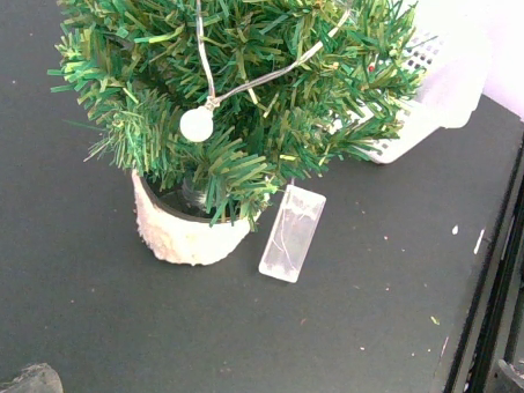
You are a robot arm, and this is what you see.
Moving straight from the camera at a steady speed, which of the pale tag at (293, 234) or the white ball at (197, 125) would be reached later? the pale tag
If they were exactly equal in size, which would fill more of the frame: the white ball at (197, 125) or the pale tag at (293, 234)? the white ball
If this picture were rotated 180 degrees, would the white ball at (197, 125) end up to the left or right of the pale tag at (293, 234)? right
Suppose the white ball at (197, 125) and the pale tag at (293, 234) trade spots. Would the white ball at (197, 125) then be the one farther left in the image? no
